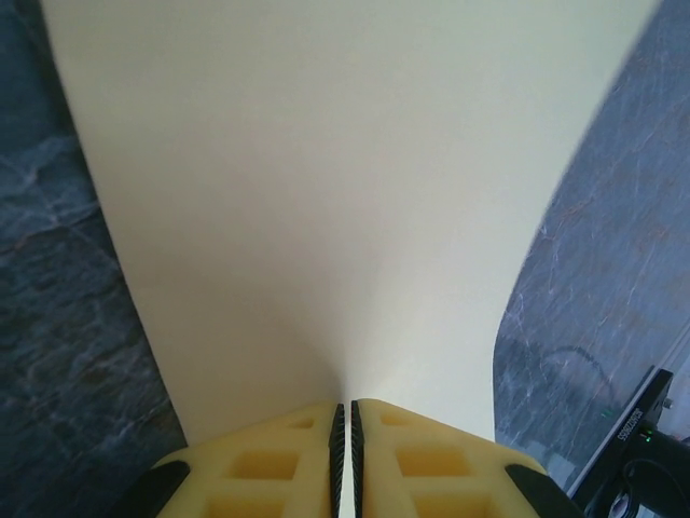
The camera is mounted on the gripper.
**Say the depth of point (366, 414). Give it in mm. Reply in plain English.**
From where the picture was taken, point (366, 414) is about 80 mm away.

**How much distance separates the camera from point (583, 16) in mm? Reply in plain English.**
Point (583, 16) is at a depth of 116 mm.

**I need to know which is nearer the camera, point (280, 206) or point (499, 40). Reply in plain English.**
Of point (280, 206) and point (499, 40), the camera is closer to point (280, 206).

**I'm trying to tell which is farther from the camera, point (244, 319) or point (491, 87). Reply in plain English.**
Of the pair point (244, 319) and point (491, 87), the one farther out is point (491, 87).

